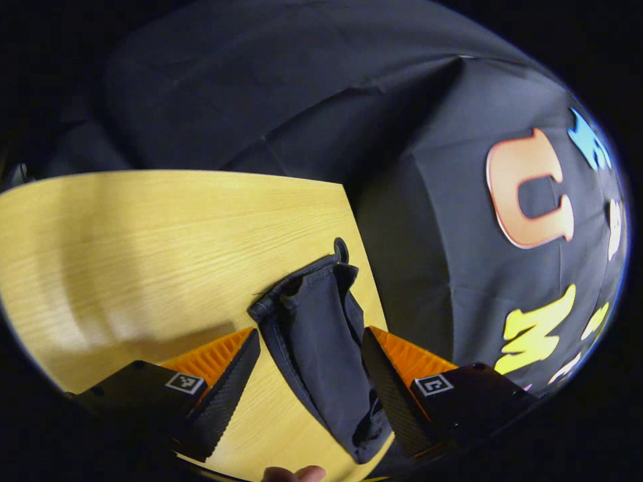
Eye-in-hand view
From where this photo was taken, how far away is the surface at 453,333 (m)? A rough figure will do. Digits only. 0.42
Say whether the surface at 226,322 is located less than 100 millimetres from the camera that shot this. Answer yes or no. No.
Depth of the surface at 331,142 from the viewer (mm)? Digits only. 460
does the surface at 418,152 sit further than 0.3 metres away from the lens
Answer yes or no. Yes.
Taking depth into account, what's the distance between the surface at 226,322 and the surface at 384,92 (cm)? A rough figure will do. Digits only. 54
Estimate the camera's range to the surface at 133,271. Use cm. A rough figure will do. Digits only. 10
